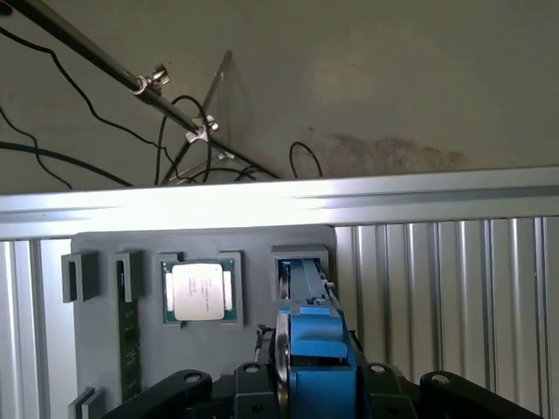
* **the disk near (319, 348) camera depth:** 108 mm
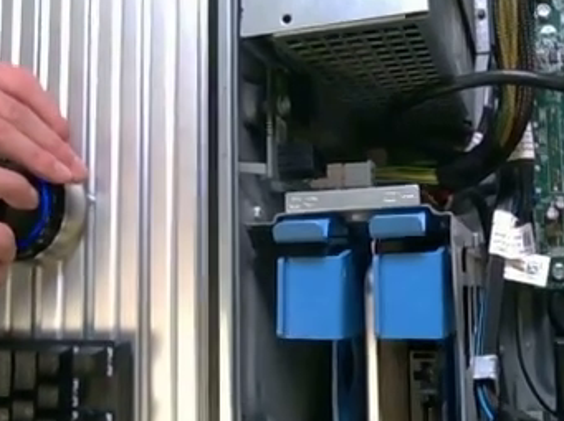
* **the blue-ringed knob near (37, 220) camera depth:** 413 mm
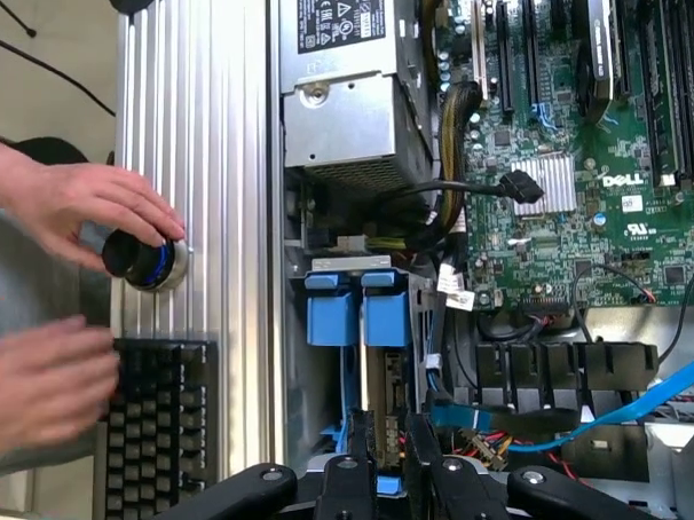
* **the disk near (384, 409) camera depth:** 239 mm
